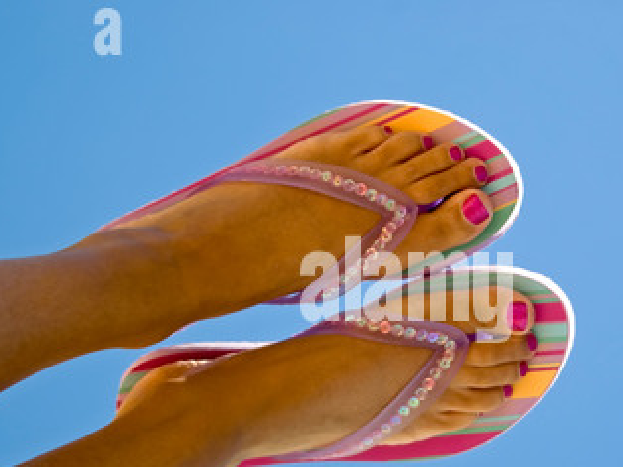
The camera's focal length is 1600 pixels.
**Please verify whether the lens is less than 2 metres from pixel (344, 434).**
Yes.

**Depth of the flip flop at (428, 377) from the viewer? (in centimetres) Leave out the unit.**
85.3

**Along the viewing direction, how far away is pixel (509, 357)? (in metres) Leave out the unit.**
0.861

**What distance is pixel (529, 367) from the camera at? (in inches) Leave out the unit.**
34.6

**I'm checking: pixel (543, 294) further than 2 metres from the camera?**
No.

